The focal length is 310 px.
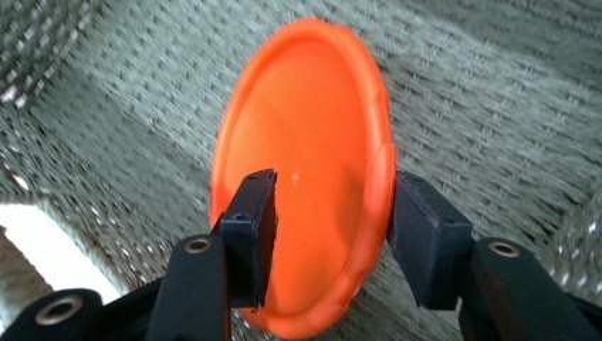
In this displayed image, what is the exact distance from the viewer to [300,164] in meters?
0.16

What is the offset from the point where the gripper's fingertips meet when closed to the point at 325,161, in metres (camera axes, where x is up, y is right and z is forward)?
(0.011, 0.003, 0.031)

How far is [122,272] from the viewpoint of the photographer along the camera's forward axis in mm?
157

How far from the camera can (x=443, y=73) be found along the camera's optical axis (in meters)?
0.19

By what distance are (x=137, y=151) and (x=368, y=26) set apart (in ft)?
0.64

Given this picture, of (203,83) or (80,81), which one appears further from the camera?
(80,81)

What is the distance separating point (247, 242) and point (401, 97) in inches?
6.20

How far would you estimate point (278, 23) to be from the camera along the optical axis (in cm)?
22.4

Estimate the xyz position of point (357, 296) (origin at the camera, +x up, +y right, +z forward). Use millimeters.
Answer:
(-75, 34, 184)

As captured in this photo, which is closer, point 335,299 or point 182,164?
point 335,299

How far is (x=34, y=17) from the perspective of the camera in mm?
236

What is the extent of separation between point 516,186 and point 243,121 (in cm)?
16.4

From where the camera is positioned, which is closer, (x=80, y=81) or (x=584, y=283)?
(x=584, y=283)

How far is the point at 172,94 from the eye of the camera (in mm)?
238

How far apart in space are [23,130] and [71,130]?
31 millimetres

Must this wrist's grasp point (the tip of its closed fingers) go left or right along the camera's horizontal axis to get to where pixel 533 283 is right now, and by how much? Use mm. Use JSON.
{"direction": "right", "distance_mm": 33}

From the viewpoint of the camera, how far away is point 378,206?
3.46 inches

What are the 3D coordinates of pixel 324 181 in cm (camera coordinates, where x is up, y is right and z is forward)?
(-0.5, 1.1, 14.3)

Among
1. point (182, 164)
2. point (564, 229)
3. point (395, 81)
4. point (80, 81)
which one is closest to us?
point (564, 229)

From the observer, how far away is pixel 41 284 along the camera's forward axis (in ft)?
0.38

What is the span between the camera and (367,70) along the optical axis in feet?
0.31

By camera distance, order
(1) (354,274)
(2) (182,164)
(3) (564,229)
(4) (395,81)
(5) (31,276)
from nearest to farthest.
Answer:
(1) (354,274) → (5) (31,276) → (3) (564,229) → (4) (395,81) → (2) (182,164)

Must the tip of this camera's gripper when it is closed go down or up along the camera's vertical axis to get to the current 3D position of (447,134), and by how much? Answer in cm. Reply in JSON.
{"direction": "up", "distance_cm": 2.8}

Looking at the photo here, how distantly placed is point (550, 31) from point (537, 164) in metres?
0.08

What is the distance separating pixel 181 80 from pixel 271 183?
0.602 feet

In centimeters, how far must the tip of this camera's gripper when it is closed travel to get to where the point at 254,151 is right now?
8.8

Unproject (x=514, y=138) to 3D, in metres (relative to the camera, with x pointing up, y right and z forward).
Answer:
(0.018, 0.123, 0.176)
